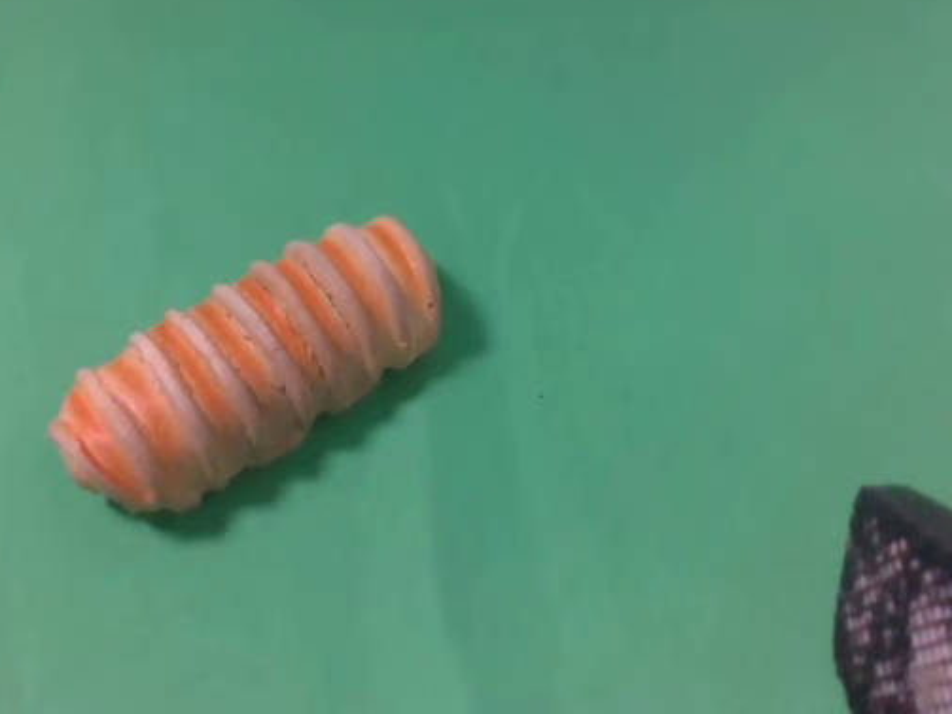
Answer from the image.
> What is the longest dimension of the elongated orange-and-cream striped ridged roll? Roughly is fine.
approximately 14cm
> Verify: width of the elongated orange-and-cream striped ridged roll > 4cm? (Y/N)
Y
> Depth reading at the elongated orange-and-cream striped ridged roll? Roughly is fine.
approximately 38cm
